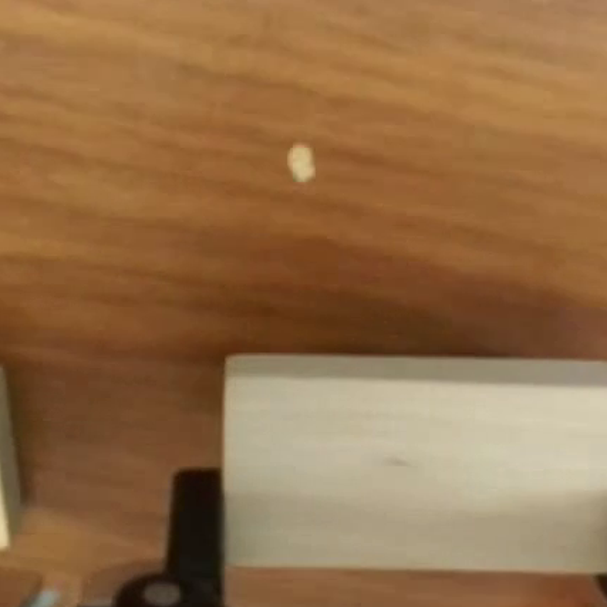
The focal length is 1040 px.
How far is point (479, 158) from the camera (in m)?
0.166
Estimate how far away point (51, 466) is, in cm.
18.3
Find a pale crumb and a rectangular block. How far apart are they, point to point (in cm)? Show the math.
Pale crumb: pixel (300, 158), depth ≈ 16.6 cm
Rectangular block: pixel (408, 464), depth ≈ 15.4 cm
Difference in the image plane ≈ 5.1 cm
Depth difference = 16.6 - 15.4 = 1.2 cm
Straight-line distance = sqrt(difference in the image plane^2 + depth difference^2) = sqrt(5.1^2 + 1.2^2) = 5.2 cm
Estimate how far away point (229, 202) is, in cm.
16.8
